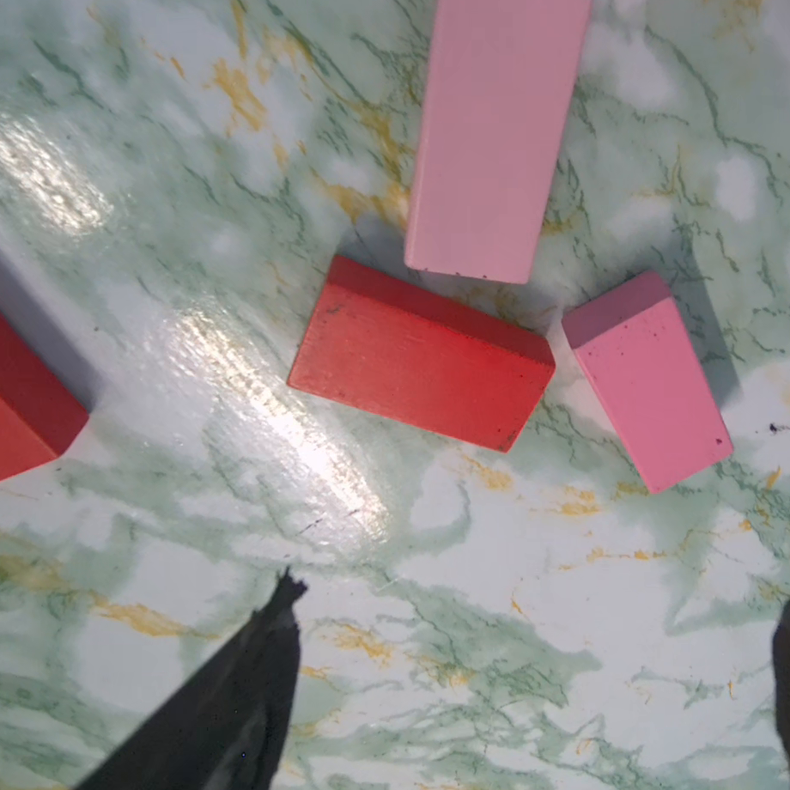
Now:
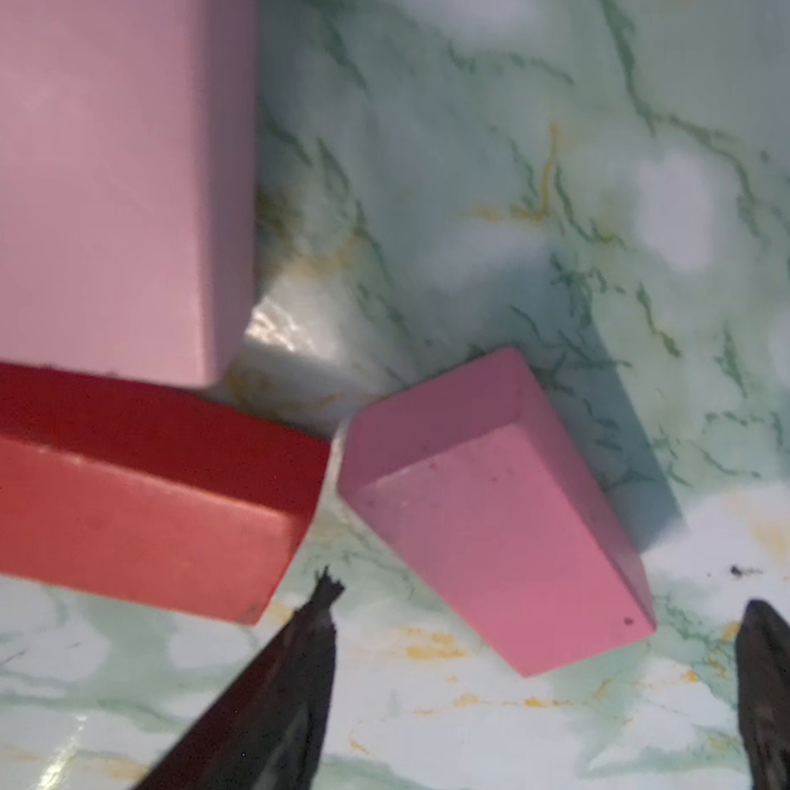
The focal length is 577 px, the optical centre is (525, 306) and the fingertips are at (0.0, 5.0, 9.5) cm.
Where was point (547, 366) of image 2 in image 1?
[667, 281]
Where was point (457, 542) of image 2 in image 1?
[631, 380]
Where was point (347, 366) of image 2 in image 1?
[560, 288]
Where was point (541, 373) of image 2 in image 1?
[665, 284]
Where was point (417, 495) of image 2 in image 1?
[614, 347]
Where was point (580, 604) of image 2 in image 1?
[692, 425]
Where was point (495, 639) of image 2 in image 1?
[641, 456]
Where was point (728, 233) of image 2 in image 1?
[763, 197]
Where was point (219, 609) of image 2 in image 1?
[488, 440]
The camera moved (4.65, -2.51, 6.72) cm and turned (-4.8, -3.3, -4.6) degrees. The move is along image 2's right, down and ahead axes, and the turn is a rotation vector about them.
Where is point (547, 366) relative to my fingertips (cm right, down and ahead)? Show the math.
In image 1: (667, 281)
Lens distortion: small
Without the rotation = (667, 281) rotated by (4.8, 3.3, 4.6) degrees = (707, 245)
Disparity in x = 707 - 547 = 160 px
Pixels from centre = 707 - 525 = 182 px
Depth = (focal length * move right - pixels from centre * move ahead) / disparity = (577 * 4.65 - 182 * 6.72) / 160 = (2683.05 - 1223.04) / 160 = 1460.01 / 160 = 9.1 cm
Right of the camera = (x - centre x) * depth / focal length = (547 - 525) * 9.1 / 577 = 0.3 cm
Down from the camera = (y - centre y) * depth / focal length = (366 - 306) * 9.1 / 577 = 0.9 cm
From the fingertips = (right, down, depth) - fingertips = (0.3, 0.9, 9.1) - (0.0, 5.0, 9.5) = (0.3, -4.1, -0.4) cm
If I closed now, would that point be between the fingertips? no
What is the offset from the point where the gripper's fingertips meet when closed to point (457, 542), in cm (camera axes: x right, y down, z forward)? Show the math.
In image 1: (631, 380)
Lens distortion: small
Without the rotation = (631, 380) rotated by (4.8, 3.3, 4.6) degrees = (660, 342)
Disparity in x = 660 - 457 = 203 px
Pixels from centre = 660 - 525 = 135 px
Depth = (focal length * move right - pixels from centre * move ahead) / disparity = (577 * 4.65 - 135 * 6.72) / 203 = (2683.05 - 907.2) / 203 = 1775.85 / 203 = 8.7 cm
Right of the camera ~ -1.0 cm
Down from the camera ~ 3.4 cm
From the fingertips = (right, down, depth) - fingertips = (-1.0, 3.4, 8.7) - (0.0, 5.0, 9.5) = (-1.0, -1.6, -0.8) cm
If I closed now, would that point be between the fingertips? no
